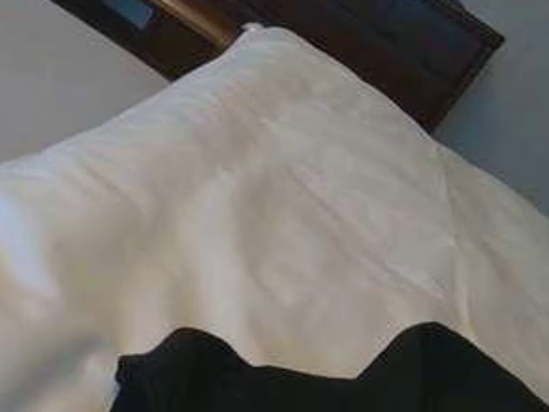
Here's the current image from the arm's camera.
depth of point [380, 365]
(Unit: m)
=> 0.35 m
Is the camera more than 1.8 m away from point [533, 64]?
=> yes
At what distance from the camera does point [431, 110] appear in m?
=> 2.89 m
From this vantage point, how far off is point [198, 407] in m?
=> 0.24 m
